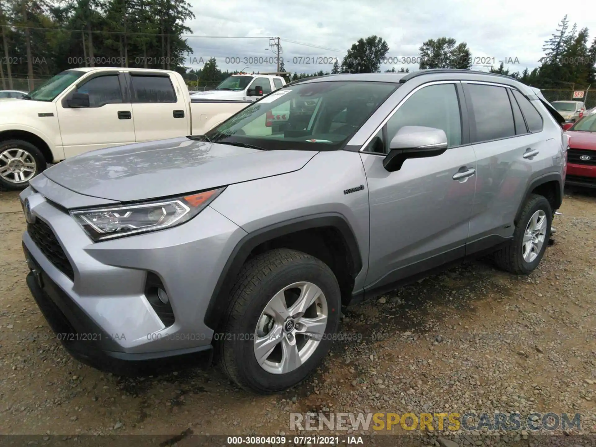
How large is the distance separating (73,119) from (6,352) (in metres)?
4.81

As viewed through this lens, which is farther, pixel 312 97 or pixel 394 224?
pixel 312 97

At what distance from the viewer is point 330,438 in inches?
81.1

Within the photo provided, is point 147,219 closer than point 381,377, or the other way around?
point 147,219

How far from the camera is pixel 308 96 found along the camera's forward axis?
3.12m

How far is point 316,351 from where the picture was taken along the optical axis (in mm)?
2357

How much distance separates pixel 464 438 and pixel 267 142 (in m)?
2.00

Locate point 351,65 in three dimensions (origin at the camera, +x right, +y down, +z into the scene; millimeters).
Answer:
(6735, -19738, 50875)

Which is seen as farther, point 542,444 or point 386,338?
point 386,338

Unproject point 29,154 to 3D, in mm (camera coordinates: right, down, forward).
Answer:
(-3989, -1028, 6055)

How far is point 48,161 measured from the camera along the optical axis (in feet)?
21.0

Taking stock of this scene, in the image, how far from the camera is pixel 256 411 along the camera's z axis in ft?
7.23

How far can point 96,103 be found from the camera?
260 inches

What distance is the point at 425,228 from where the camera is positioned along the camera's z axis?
8.91 ft

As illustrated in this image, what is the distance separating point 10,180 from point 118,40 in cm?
5019

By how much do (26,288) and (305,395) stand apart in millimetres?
2539

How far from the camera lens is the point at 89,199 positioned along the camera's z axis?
1.87 metres

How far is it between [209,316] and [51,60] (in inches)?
2396

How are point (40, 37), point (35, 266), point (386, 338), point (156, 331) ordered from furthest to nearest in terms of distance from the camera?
1. point (40, 37)
2. point (386, 338)
3. point (35, 266)
4. point (156, 331)

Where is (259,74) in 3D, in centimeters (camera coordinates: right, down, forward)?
(-125, -479, 1311)

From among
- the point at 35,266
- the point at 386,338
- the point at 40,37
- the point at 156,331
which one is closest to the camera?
the point at 156,331

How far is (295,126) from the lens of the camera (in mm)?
2873

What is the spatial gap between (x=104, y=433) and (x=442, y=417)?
1.76 metres
